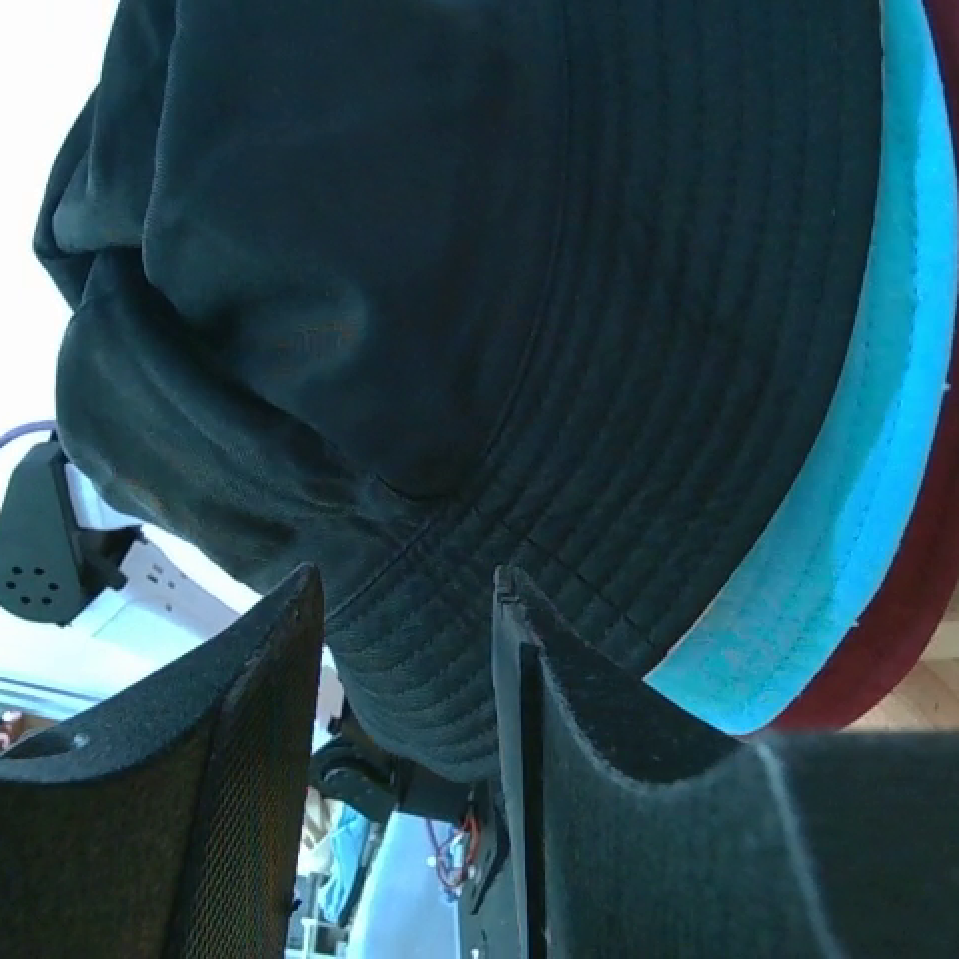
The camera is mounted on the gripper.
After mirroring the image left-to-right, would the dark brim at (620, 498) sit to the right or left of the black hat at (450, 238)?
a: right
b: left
b
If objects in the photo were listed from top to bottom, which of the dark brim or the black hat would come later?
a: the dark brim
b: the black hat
a
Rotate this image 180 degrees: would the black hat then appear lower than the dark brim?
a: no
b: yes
b
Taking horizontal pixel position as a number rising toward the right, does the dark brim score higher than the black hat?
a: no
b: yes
b
